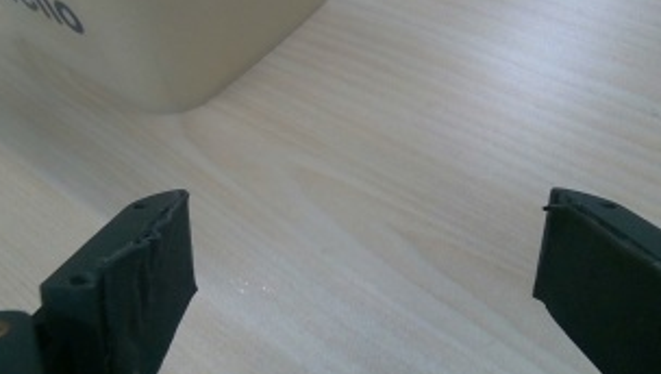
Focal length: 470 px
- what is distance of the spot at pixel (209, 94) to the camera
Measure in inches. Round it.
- About 9 in.
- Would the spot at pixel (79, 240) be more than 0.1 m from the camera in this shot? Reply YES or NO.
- YES
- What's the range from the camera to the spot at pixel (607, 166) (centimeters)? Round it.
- Roughly 20 cm from the viewpoint.
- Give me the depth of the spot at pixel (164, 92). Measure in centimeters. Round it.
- Maybe 21 cm.
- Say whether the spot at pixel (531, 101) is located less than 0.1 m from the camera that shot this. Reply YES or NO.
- NO
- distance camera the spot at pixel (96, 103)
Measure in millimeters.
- The depth is 227 mm.
